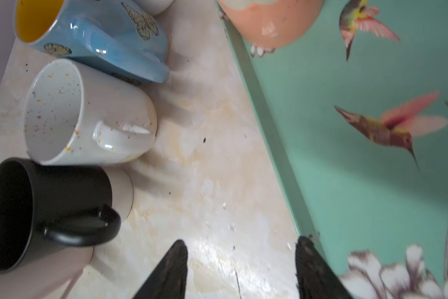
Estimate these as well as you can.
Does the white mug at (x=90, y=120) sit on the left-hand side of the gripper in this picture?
yes
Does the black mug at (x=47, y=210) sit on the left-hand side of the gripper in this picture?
yes
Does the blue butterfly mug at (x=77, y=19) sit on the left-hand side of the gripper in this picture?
yes
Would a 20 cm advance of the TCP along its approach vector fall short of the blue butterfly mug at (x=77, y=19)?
no
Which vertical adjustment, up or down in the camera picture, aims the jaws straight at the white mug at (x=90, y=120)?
Direction: up.
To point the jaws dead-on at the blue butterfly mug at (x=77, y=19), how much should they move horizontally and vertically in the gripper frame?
It's 12.6 cm to the left and 8.0 cm up.
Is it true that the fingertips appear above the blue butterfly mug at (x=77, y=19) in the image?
No.
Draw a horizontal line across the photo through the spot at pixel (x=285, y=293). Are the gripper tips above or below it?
In the photo, the gripper tips are above the spot at pixel (x=285, y=293).
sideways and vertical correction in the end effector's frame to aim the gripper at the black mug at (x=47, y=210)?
The alignment correction needed for the black mug at (x=47, y=210) in the tool frame is 15.3 cm to the left and 4.8 cm down.
